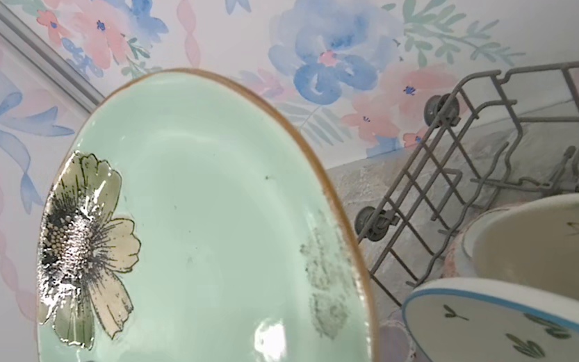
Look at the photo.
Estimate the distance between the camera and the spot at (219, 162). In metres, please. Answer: 0.179 m from the camera.
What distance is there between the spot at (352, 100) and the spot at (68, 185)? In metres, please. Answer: Approximately 0.448 m.
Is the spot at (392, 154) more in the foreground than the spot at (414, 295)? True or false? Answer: False
